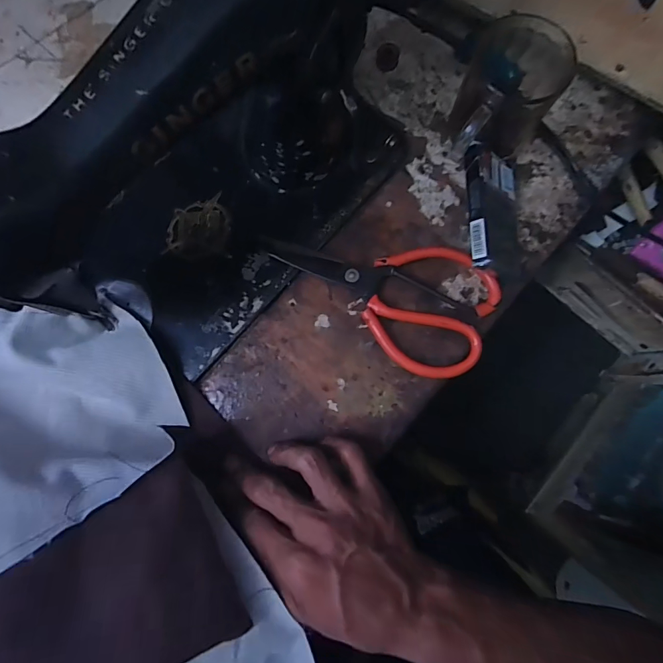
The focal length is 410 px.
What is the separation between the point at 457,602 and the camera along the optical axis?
10.84 inches

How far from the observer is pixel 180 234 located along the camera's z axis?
14.16 inches

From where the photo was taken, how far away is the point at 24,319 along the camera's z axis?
0.991 feet

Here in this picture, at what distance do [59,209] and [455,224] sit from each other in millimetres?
287

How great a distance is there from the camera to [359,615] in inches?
10.23

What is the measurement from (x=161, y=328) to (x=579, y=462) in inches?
26.24

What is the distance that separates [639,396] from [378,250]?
1.854 ft

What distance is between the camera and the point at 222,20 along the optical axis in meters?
0.20

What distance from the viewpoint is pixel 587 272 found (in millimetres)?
425

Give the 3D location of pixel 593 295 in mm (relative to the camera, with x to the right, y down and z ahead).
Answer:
(281, -39, 443)

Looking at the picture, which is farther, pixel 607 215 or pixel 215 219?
pixel 607 215

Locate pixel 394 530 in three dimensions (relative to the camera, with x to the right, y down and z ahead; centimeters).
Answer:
(4.3, 13.5, 28.7)

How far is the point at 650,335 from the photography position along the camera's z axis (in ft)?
1.41

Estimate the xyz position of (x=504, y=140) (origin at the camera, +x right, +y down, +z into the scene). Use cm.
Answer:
(14.4, -16.0, 33.9)

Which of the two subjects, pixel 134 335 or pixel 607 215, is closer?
pixel 134 335

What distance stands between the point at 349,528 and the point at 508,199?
0.919 ft

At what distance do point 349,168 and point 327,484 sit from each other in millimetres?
264

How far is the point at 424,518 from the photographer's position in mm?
474

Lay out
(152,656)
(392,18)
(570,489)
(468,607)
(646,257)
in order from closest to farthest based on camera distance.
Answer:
(152,656)
(468,607)
(392,18)
(646,257)
(570,489)

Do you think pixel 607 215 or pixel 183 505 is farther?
pixel 607 215

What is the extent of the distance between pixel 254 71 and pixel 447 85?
0.753ft

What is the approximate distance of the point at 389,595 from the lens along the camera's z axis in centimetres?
26.5

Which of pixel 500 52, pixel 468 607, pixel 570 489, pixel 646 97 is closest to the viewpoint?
pixel 468 607
